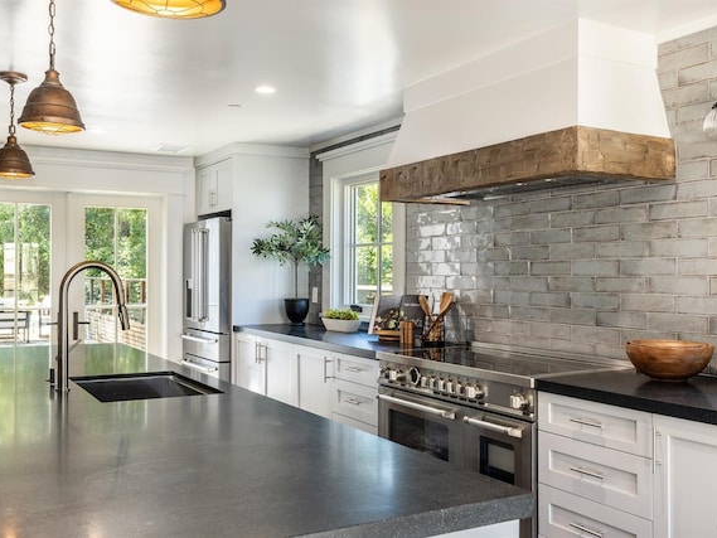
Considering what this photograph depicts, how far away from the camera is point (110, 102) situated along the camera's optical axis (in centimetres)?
442

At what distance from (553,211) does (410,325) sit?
103 cm

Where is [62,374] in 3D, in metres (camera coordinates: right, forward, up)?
(-0.98, 2.51, -0.35)

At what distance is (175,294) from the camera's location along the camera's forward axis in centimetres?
644

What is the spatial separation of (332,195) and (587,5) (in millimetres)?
3090

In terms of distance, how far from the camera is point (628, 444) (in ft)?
8.31

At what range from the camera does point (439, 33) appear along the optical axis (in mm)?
3146

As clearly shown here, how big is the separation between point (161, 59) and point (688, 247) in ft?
8.05

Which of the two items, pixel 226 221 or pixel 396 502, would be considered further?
pixel 226 221

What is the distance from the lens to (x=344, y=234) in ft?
18.6

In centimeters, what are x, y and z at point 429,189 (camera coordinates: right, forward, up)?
(34, 368, 39)

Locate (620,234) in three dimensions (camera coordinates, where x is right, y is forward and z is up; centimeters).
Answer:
(113, 327, 15)

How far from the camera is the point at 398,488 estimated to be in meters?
1.35

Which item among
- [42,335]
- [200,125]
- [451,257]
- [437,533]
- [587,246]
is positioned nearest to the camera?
[437,533]

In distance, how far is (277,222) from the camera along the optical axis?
595 cm

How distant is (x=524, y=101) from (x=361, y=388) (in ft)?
5.78

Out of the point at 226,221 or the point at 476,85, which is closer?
the point at 476,85

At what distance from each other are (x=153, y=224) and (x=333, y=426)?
197 inches

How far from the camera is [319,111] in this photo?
466 cm

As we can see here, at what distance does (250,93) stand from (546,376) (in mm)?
2327

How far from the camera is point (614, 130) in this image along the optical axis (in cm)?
296

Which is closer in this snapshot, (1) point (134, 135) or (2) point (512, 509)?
(2) point (512, 509)

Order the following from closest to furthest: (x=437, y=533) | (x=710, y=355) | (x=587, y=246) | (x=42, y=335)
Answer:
(x=437, y=533) → (x=710, y=355) → (x=587, y=246) → (x=42, y=335)
